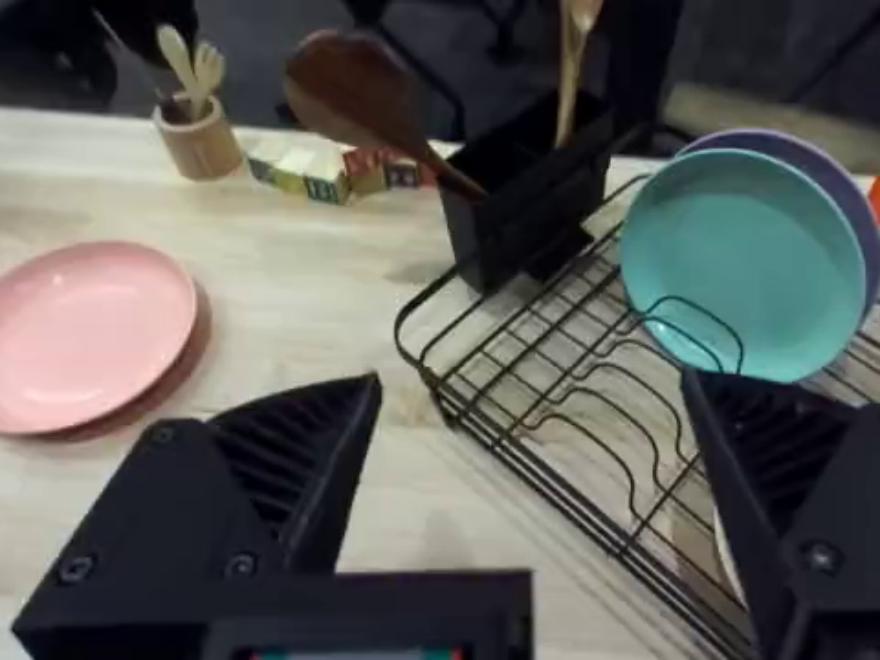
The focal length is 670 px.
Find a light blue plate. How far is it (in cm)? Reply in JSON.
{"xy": [739, 248], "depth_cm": 47.2}
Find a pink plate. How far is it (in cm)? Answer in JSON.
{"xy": [70, 332], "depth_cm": 52.4}
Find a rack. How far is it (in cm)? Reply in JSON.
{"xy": [547, 374], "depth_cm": 51.0}
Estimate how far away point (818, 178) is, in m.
0.42
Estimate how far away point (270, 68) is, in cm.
221.0
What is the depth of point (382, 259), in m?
0.58
